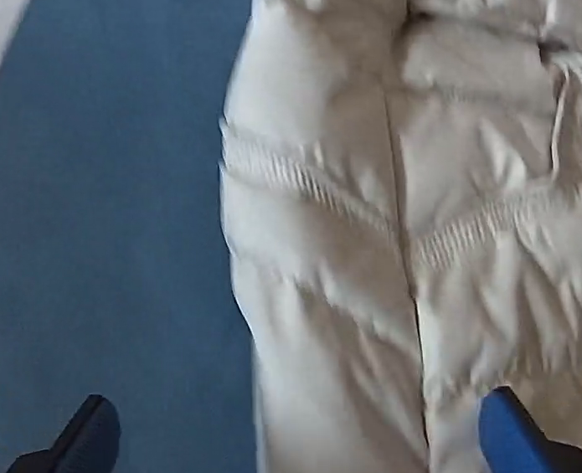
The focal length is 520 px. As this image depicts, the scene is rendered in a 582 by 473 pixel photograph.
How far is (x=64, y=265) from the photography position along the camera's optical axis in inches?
5.69

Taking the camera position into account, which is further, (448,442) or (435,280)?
(435,280)

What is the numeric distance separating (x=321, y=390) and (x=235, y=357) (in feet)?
0.148

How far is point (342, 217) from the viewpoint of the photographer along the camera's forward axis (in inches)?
5.47

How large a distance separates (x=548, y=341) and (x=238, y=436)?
0.308 ft

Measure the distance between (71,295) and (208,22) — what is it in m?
0.131

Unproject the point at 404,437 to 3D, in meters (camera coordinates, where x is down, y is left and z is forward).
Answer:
(0.046, -0.026, 0.110)

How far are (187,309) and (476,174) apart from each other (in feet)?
0.321

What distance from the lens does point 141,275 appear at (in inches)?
5.95

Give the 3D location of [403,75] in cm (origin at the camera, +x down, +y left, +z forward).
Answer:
(-5.9, -4.1, 17.9)

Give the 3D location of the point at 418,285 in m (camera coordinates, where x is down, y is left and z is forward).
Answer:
(0.013, -0.033, 0.131)

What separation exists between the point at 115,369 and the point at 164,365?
1.4cm

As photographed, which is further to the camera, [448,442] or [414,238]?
[414,238]

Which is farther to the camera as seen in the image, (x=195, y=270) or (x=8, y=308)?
(x=195, y=270)

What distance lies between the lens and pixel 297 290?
0.402 ft

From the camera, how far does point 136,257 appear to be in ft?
0.503

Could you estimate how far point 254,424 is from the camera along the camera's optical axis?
5.57 inches

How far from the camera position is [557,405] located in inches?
4.99

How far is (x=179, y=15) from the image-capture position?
0.204 metres

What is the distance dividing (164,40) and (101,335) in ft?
0.399

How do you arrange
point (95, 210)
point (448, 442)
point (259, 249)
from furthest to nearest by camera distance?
1. point (95, 210)
2. point (259, 249)
3. point (448, 442)

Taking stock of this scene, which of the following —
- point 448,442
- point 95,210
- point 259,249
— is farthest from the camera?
point 95,210

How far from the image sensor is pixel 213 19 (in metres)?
0.209
